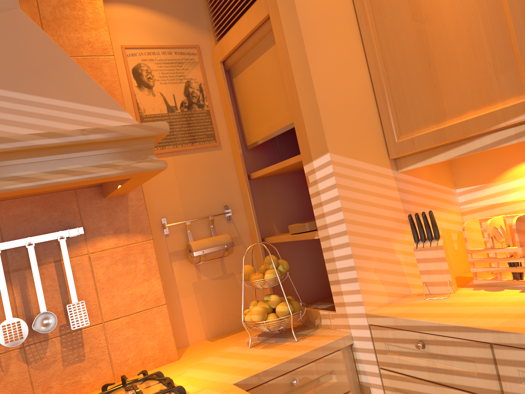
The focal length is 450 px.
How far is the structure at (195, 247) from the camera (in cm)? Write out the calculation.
Opposite edges: (162, 226), (232, 212)
Actual size: about 30.9 cm
Size in pixels = sqrt((232 - 162)^2 + (226 - 212)^2) = 71 px
Depth = focal length * actual size / size in pixels = 450 * 30.9 / 71 = 195.8 cm
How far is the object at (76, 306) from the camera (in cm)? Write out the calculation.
Opposite edges: (62, 235), (80, 327)
Actual size: about 32.4 cm
Size in pixels = sqrt((80 - 62)^2 + (327 - 235)^2) = 94 px
Depth = focal length * actual size / size in pixels = 450 * 32.4 / 94 = 155.1 cm
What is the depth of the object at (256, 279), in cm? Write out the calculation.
Opposite edges: (257, 272), (257, 288)
Actual size: about 6.1 cm
Size in pixels = 288 - 272 = 16 px
Depth = focal length * actual size / size in pixels = 450 * 6.1 / 16 = 171.6 cm
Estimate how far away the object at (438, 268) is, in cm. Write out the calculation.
Opposite edges: (440, 238), (454, 292)
Actual size: about 19.3 cm
Size in pixels = sqrt((454 - 440)^2 + (292 - 238)^2) = 56 px
Depth = focal length * actual size / size in pixels = 450 * 19.3 / 56 = 155.1 cm
